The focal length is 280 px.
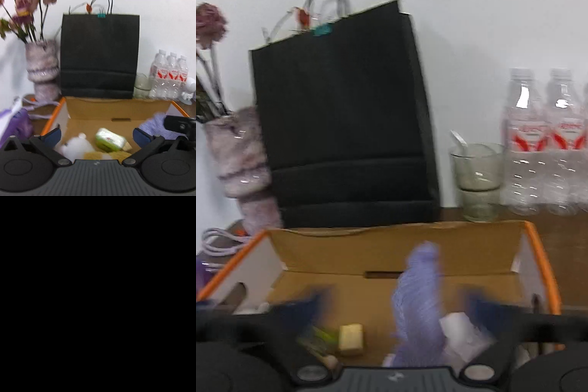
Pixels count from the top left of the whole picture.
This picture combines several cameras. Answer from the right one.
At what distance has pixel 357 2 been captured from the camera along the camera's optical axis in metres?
0.393

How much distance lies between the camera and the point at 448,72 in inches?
16.27

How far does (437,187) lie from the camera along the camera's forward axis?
407 mm

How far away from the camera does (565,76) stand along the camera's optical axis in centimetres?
33.2

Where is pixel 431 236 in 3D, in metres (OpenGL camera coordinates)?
(0.042, -0.043, -0.304)

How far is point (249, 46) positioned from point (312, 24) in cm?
18.2

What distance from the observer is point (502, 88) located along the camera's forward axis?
40.0 centimetres

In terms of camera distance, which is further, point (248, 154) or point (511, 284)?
point (248, 154)

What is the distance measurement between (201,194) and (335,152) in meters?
0.537

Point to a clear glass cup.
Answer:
(478,182)

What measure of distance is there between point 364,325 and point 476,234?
0.152m

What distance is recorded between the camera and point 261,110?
0.393 meters

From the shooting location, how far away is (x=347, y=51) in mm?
336

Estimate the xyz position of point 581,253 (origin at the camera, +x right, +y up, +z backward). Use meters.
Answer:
(0.251, -0.070, -0.311)

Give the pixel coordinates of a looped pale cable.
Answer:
(218, 241)

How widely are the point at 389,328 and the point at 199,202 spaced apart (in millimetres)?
707

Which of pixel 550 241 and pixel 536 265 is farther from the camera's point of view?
pixel 550 241

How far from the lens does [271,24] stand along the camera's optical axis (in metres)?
0.437

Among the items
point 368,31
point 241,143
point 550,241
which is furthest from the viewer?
point 241,143
